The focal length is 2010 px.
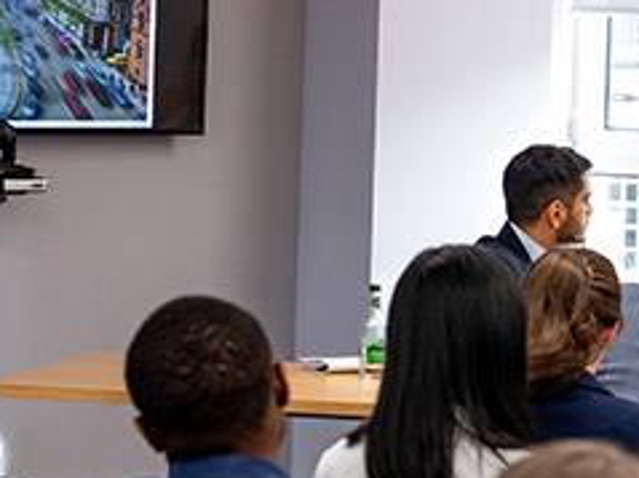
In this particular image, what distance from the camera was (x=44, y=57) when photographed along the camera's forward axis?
257 inches

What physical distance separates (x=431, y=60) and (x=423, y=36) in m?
0.08

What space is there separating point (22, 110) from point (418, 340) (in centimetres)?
363

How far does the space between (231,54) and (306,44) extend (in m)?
0.26

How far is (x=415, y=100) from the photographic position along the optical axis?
6356 millimetres

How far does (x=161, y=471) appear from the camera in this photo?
6.81m

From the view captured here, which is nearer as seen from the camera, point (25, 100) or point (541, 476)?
point (541, 476)

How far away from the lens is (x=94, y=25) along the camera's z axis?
21.5 ft

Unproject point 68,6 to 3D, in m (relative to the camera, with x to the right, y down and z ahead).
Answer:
(-0.81, -0.75, 6.52)

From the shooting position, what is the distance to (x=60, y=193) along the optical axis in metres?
6.68

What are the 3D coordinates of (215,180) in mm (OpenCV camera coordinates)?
(-352, -199, 6813)

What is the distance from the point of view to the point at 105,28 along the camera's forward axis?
21.5 ft

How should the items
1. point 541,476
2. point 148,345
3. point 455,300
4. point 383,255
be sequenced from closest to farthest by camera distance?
1. point 541,476
2. point 148,345
3. point 455,300
4. point 383,255

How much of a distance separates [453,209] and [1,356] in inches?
62.5

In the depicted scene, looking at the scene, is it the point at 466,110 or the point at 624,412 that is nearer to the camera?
the point at 624,412

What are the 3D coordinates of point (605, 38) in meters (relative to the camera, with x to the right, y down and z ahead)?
(0.98, -0.68, 6.83)

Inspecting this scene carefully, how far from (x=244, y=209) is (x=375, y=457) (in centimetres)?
380

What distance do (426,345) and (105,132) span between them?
12.1 ft

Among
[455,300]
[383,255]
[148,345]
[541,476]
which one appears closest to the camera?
[541,476]

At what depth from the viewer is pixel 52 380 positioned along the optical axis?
15.9 ft

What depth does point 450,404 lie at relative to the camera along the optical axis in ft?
10.2

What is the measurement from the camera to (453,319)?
310 cm

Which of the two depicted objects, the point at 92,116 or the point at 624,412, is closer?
the point at 624,412
